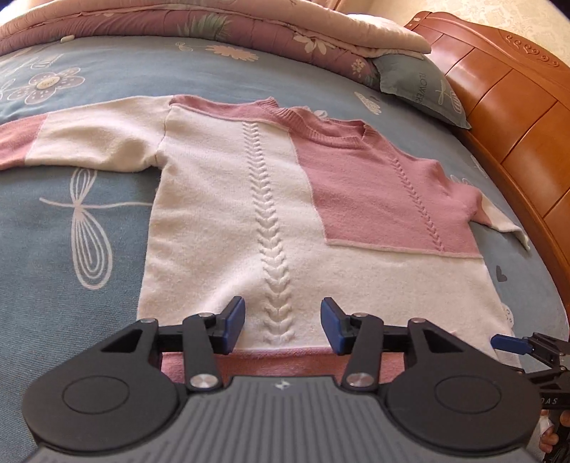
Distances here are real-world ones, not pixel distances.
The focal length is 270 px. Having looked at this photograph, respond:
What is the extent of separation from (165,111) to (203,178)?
5.14 inches

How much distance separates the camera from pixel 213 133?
29.0 cm

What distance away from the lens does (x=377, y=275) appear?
234 millimetres

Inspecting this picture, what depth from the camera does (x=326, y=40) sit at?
2.334 ft

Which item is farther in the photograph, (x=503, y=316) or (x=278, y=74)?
(x=278, y=74)

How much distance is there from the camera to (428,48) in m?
0.710

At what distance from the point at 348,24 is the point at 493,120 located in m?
0.644

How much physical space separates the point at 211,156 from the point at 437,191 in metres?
0.375

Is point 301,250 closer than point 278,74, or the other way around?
point 301,250

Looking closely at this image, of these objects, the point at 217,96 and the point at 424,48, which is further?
the point at 424,48

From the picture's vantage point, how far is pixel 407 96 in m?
0.723

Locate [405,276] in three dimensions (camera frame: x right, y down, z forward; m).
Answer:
(0.124, 0.037, 0.247)

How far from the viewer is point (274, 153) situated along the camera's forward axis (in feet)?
1.017

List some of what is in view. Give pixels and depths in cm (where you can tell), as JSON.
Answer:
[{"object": "folded floral quilt", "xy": [213, 25], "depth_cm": 59.5}, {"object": "wooden headboard", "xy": [512, 117]}, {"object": "grey-blue pillow", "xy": [420, 85], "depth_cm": 70.4}, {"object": "blue bedsheet", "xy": [71, 213], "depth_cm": 16.8}]

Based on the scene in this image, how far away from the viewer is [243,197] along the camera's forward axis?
0.241 meters

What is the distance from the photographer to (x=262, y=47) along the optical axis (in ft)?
2.221

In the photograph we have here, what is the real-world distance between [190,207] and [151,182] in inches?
2.16

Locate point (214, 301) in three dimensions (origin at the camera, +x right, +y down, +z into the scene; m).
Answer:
(-0.045, 0.041, 0.169)
